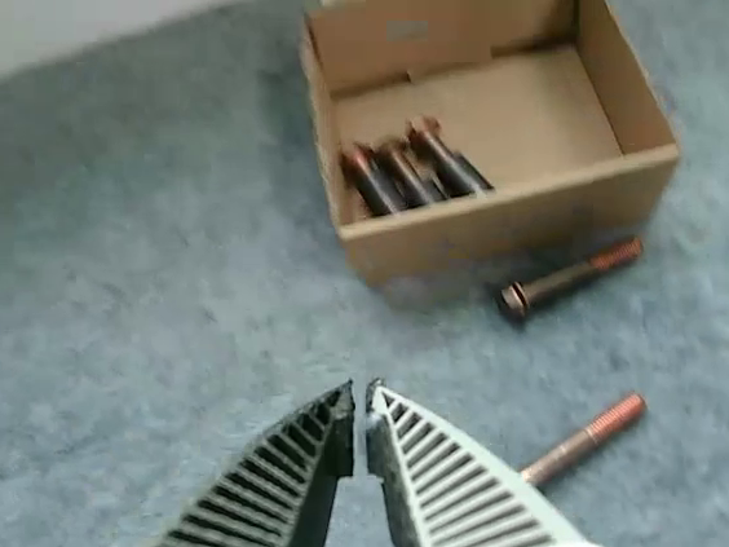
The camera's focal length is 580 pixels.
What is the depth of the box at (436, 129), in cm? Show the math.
Physical size ≈ 15.8 cm
Endpoints: (317, 151), (651, 92)
Size in the image = √((651 - 317)² + (151 - 92)²) = 339 px
Depth = focal length × physical size / size in the image = 580 × 15.8 / 339 = 27.0 cm
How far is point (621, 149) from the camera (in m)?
0.311
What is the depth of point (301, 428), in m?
0.112
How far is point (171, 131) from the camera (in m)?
0.372
